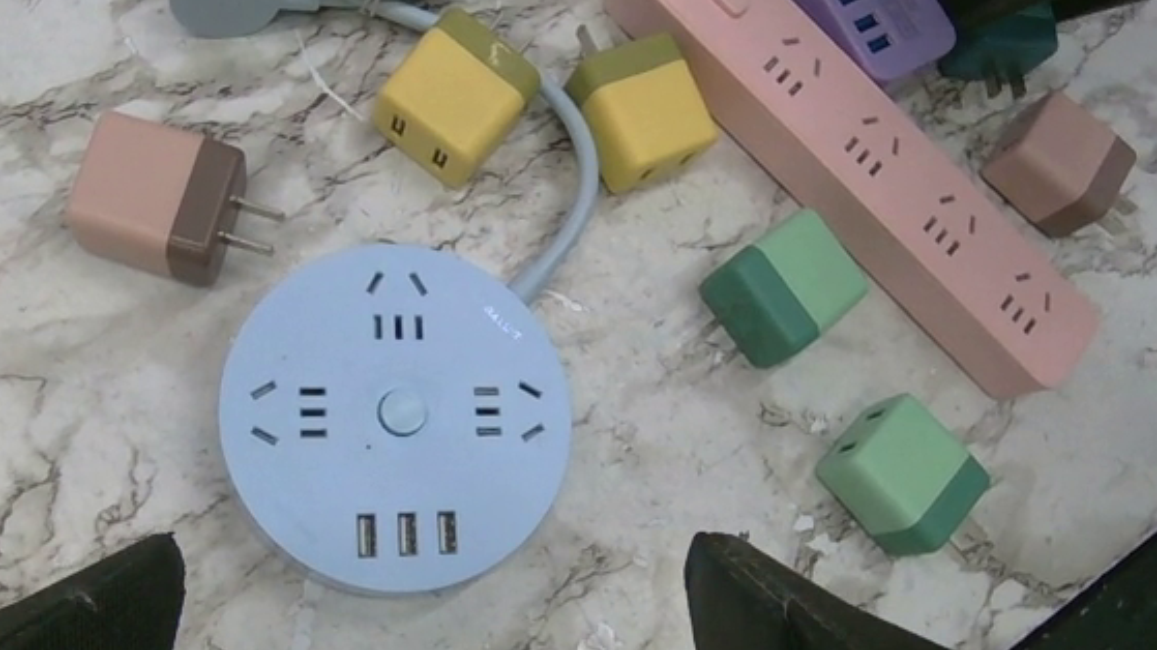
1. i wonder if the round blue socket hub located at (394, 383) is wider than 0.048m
yes
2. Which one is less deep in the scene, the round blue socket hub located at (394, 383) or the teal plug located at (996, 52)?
round blue socket hub
